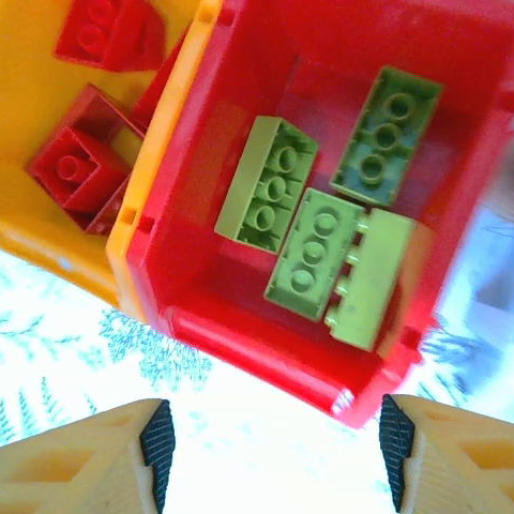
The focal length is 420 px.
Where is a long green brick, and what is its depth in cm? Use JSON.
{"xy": [327, 220], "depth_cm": 22.2}
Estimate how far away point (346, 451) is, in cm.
22.8
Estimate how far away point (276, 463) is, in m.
0.237
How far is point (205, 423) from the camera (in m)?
0.247
